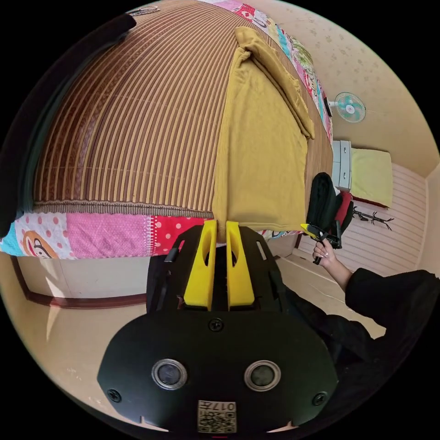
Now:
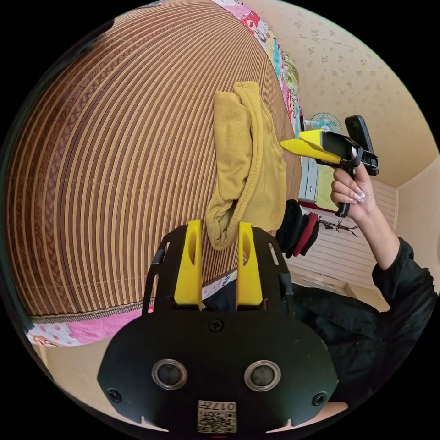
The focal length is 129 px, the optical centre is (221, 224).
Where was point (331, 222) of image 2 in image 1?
[366, 213]
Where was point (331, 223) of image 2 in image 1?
[366, 214]
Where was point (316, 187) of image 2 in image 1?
[349, 174]
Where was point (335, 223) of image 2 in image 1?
[370, 214]
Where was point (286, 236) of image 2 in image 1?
[319, 212]
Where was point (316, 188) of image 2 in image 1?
[350, 175]
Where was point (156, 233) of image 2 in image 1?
[177, 138]
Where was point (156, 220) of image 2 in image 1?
[178, 128]
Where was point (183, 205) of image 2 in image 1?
[202, 124]
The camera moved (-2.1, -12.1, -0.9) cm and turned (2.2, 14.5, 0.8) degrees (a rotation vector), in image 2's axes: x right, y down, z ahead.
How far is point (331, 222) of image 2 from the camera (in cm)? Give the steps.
Match in image 1: (366, 213)
Lens distortion: too large to triangulate
Estimated depth ≈ 203.6 cm
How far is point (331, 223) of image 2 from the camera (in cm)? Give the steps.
Match in image 1: (366, 214)
Lens distortion: too large to triangulate
Estimated depth ≈ 199.7 cm
